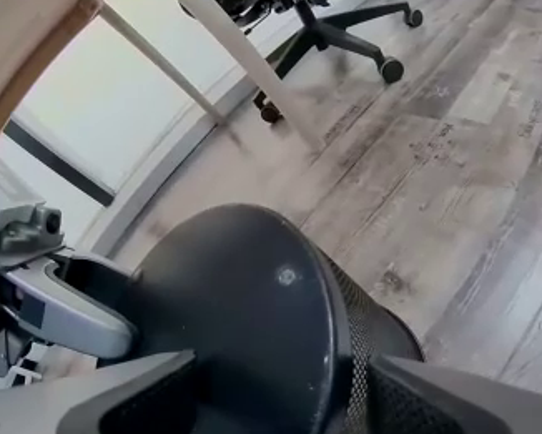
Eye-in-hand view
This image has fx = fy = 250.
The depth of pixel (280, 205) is 560mm.
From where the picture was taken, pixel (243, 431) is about 86mm away.
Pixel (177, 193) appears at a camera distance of 943mm.
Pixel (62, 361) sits 791mm from the camera.
